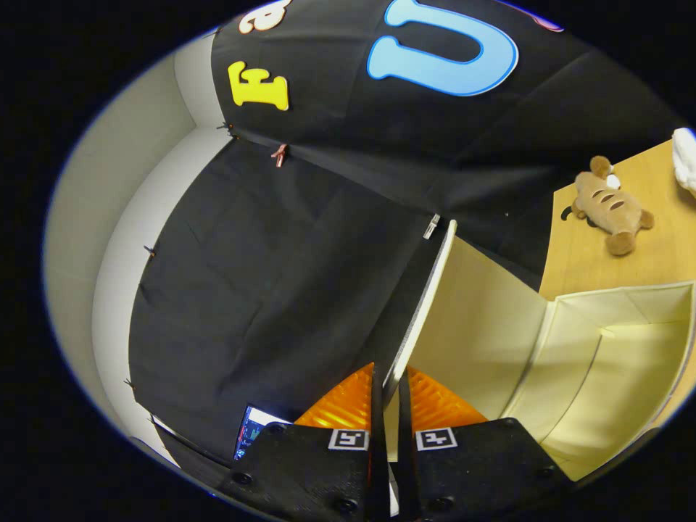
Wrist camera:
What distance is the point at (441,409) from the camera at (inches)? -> Approx. 3.1in.
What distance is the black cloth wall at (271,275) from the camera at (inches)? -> Approx. 33.5in.
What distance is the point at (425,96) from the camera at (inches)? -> Approx. 17.6in.
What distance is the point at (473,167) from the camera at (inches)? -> Approx. 24.9in.
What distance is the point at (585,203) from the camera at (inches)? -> Approx. 11.6in.
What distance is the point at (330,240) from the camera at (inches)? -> Approx. 34.5in.
